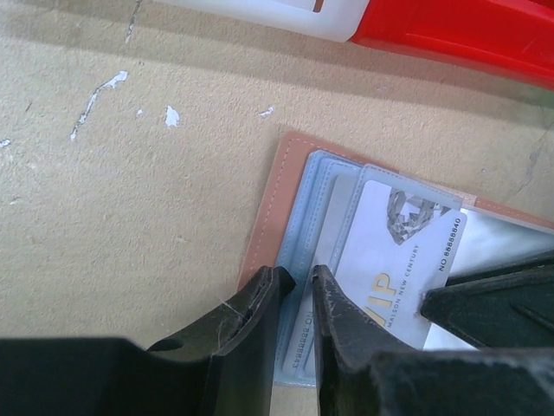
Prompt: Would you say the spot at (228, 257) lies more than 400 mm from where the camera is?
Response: no

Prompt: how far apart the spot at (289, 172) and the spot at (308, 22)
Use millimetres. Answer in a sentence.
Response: The direct distance between the spot at (289, 172) and the spot at (308, 22) works out to 57 mm.

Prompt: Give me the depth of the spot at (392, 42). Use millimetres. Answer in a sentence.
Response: From the look of it, the spot at (392, 42) is 130 mm from the camera.

